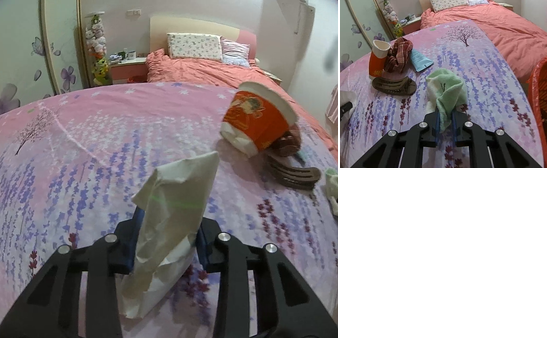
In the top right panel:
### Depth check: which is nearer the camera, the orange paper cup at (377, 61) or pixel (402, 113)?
pixel (402, 113)

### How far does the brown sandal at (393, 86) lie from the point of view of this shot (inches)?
approximately 6.7 inches

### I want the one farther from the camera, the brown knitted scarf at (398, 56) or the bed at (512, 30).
the bed

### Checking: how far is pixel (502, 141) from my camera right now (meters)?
approximately 0.054 meters

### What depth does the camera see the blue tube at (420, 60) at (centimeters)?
approximately 19.5 centimeters

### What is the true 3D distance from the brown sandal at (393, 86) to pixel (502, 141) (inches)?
approximately 7.0 inches

